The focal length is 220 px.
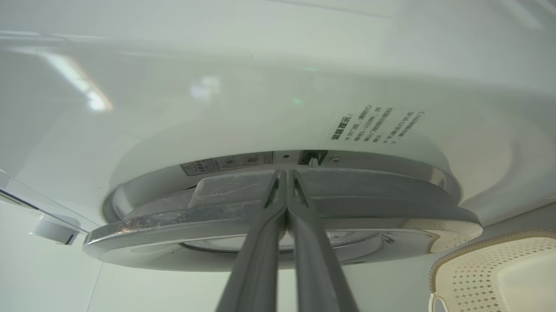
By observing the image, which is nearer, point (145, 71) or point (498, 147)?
point (145, 71)

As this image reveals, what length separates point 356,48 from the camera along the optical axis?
108 mm

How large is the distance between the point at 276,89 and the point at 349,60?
3.8 centimetres

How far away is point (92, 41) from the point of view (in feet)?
0.31

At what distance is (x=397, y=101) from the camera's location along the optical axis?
4.84 inches

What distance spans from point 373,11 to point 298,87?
60mm

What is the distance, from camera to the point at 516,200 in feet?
0.77

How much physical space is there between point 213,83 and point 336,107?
0.07 metres

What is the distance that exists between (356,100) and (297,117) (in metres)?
0.03

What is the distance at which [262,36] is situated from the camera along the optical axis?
101mm

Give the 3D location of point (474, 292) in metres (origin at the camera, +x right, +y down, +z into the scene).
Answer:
(0.394, 0.273, 0.393)

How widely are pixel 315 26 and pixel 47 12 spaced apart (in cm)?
11.8

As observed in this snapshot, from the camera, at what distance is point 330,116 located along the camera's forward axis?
0.434 ft

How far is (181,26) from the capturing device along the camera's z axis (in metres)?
0.10

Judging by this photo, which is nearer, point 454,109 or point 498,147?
point 454,109

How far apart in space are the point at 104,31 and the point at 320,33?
9.6cm

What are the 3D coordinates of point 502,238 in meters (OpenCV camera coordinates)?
(0.301, 0.110, 0.269)

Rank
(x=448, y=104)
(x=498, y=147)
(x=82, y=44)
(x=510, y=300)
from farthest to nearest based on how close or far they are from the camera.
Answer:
(x=510, y=300) > (x=498, y=147) > (x=448, y=104) > (x=82, y=44)

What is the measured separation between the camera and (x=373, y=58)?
4.27 inches

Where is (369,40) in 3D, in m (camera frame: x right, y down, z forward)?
(0.046, -0.058, 0.111)

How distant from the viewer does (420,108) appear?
0.413ft

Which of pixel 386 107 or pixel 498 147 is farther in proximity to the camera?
pixel 498 147

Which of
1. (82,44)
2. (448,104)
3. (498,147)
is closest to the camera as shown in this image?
(82,44)
